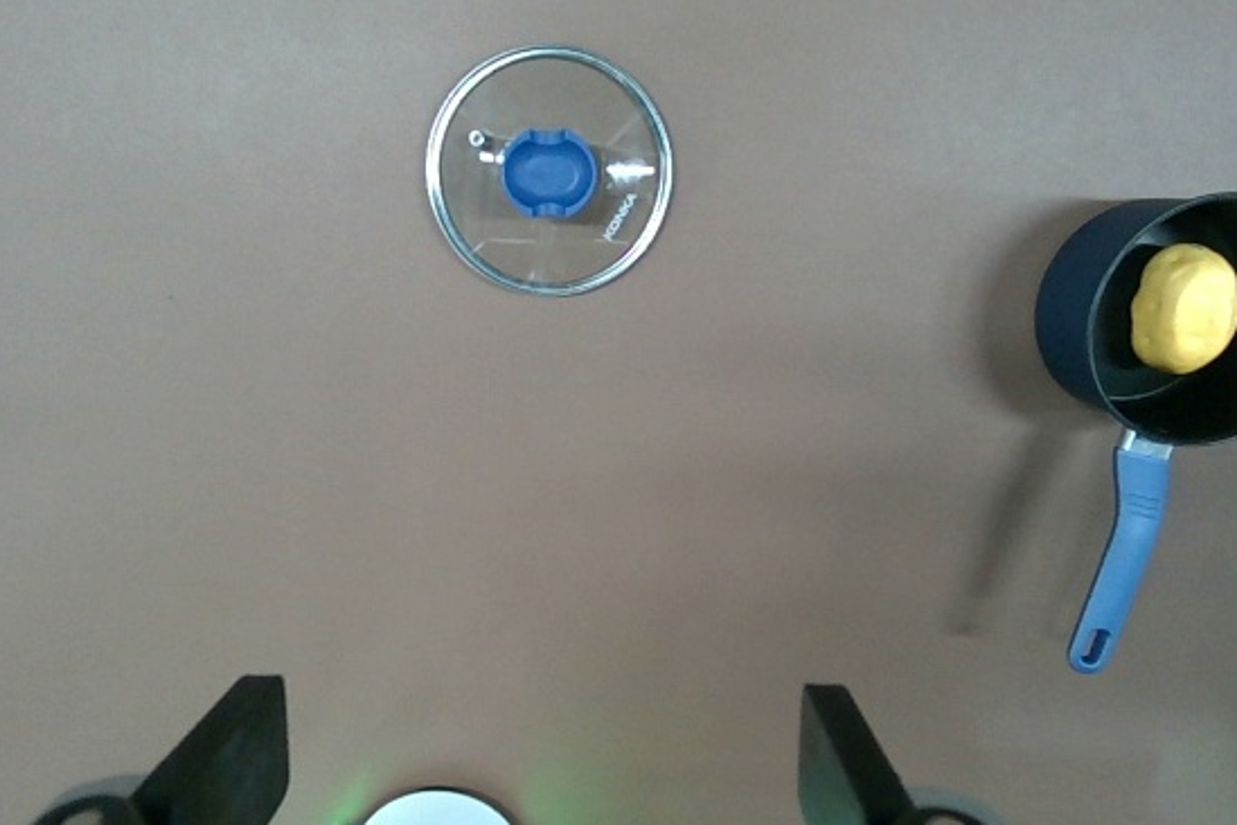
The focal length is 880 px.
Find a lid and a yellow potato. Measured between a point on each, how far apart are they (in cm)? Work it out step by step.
Lid: pixel (550, 152), depth: about 55.8 cm
Yellow potato: pixel (1186, 303), depth: about 57.9 cm
Gap across the image: about 43.4 cm
Depth gap = 57.9 - 55.8 = 2.1 cm
Distance = sqrt(gap across the image^2 + depth gap^2) = sqrt(43.4^2 + 2.1^2) = 43.5 cm
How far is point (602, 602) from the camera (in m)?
0.70
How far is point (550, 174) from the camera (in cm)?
56.2
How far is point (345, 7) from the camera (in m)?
0.59
